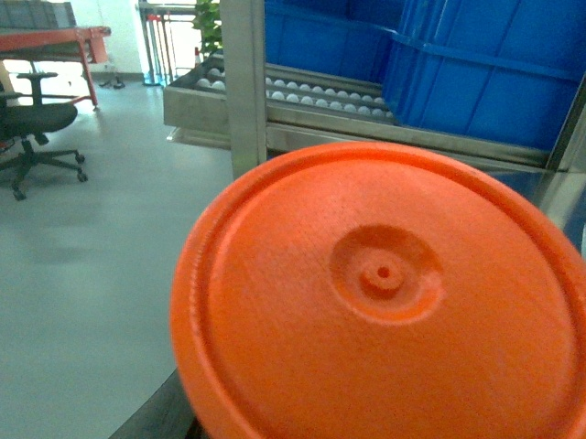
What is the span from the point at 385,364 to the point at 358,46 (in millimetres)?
1212

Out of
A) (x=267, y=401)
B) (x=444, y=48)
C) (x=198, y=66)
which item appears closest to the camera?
(x=267, y=401)

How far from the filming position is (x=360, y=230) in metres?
0.076

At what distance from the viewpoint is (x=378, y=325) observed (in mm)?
67

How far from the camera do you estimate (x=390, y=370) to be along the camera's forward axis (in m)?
0.064

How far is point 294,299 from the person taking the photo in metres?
0.070

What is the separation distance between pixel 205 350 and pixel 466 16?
79.3 cm

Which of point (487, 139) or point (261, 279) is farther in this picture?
point (487, 139)

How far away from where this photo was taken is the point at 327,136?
67.6 centimetres

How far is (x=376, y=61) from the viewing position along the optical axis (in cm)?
114.3

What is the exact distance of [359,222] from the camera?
7.6cm

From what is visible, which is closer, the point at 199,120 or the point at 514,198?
the point at 514,198

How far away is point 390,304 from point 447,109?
0.781 meters

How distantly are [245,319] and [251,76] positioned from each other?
0.617 metres

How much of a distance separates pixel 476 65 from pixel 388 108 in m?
0.255

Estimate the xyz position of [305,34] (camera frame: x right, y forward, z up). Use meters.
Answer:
(0.016, 1.089, 0.578)

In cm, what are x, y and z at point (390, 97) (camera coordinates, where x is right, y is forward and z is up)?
(22.6, 92.0, 33.0)

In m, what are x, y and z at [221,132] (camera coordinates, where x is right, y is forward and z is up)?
(-0.152, 0.712, 0.187)

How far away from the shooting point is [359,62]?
114.3cm

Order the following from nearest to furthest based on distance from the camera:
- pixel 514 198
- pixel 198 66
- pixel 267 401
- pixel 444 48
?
pixel 267 401, pixel 514 198, pixel 444 48, pixel 198 66

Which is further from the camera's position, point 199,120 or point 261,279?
point 199,120

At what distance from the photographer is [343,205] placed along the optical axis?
7.9cm

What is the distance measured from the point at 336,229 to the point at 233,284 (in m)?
0.023
